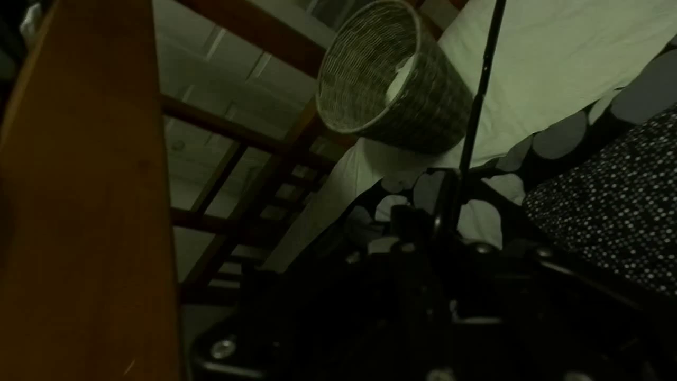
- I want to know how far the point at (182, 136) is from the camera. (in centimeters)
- 175.5 cm
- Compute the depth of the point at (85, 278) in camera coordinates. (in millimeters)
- 176 mm
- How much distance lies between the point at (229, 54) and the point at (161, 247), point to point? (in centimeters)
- 153.7 cm
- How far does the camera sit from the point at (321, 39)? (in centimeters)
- 171.3 cm
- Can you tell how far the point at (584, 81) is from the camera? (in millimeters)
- 714 mm
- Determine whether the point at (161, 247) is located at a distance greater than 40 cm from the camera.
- no
